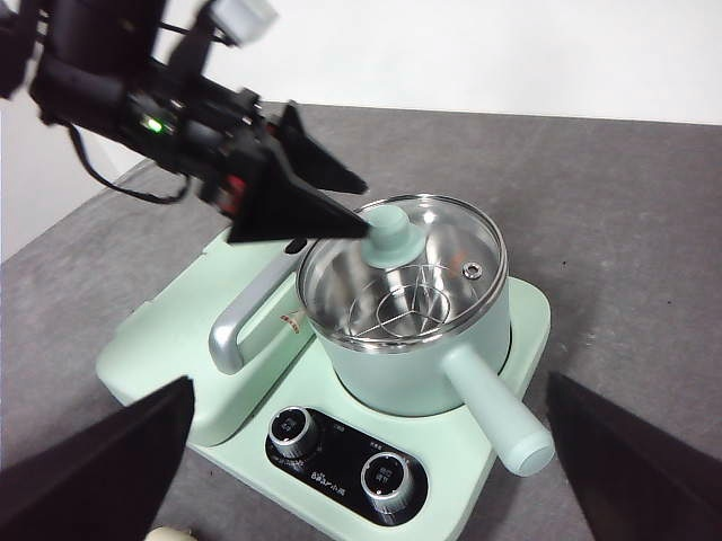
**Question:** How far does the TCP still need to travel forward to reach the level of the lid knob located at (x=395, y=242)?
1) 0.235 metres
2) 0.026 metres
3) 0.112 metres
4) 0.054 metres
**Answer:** 1) 0.235 metres

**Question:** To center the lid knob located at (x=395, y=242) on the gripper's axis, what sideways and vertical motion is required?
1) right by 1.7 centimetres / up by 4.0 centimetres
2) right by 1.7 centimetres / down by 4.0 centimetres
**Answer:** 2) right by 1.7 centimetres / down by 4.0 centimetres

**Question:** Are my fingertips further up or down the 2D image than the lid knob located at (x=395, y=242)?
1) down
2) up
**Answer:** 1) down

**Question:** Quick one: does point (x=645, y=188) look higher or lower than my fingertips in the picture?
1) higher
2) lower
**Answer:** 1) higher

